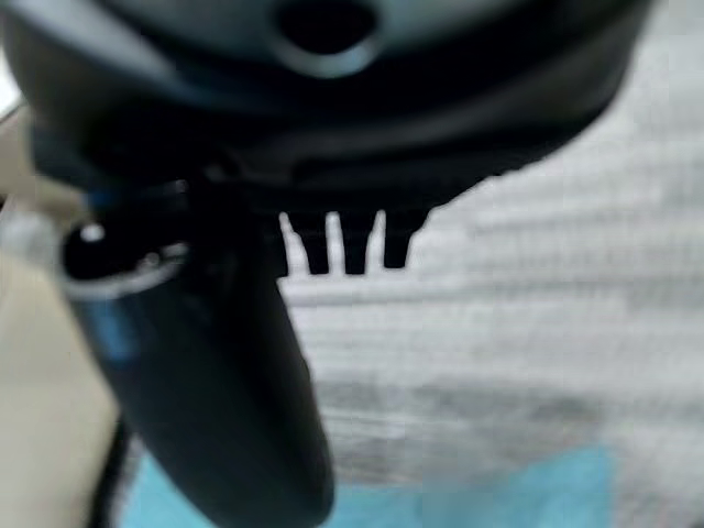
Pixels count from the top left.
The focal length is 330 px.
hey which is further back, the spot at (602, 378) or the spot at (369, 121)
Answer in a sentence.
That's the spot at (602, 378).
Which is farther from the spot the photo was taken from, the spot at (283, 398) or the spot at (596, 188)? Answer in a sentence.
The spot at (596, 188) is deeper.
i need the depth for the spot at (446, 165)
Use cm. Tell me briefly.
Around 6.5 centimeters.
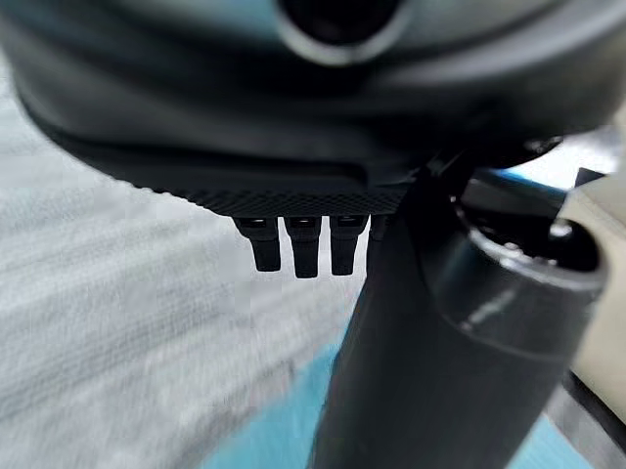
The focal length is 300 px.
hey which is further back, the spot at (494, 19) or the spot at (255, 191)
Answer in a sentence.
That's the spot at (255, 191).
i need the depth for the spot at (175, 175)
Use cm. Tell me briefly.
Around 7.0 centimeters.
